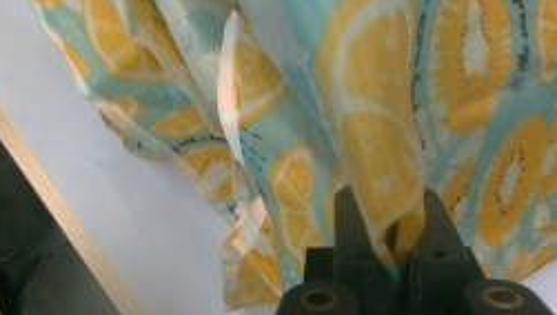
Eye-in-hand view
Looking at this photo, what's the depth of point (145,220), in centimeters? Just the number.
34.3

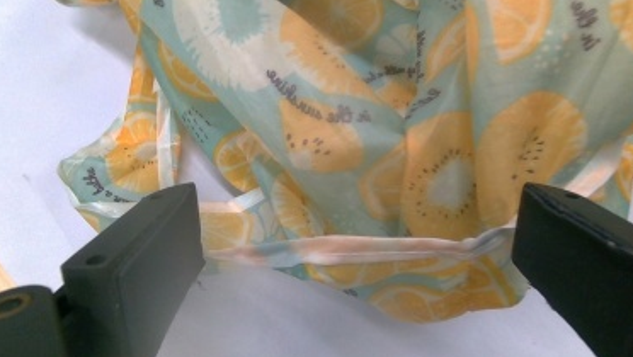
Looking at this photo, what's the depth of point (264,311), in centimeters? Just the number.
17.9

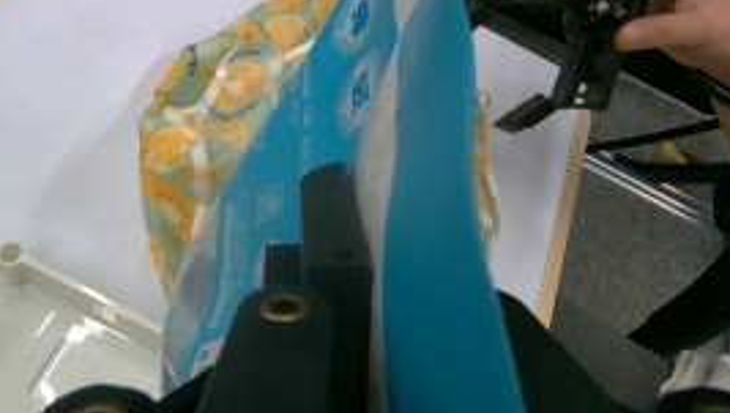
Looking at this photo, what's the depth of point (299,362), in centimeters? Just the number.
6.4

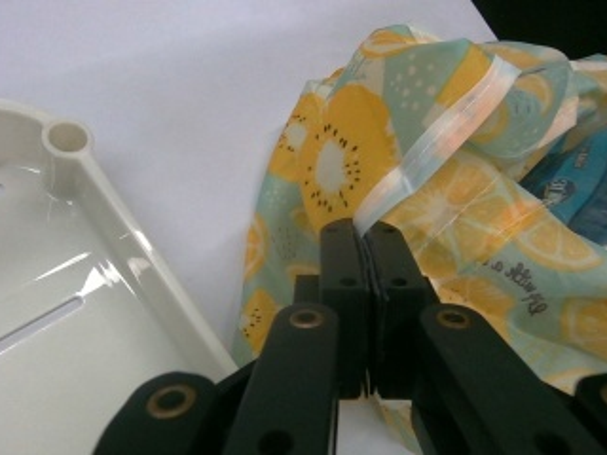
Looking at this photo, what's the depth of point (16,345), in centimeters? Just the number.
15.5

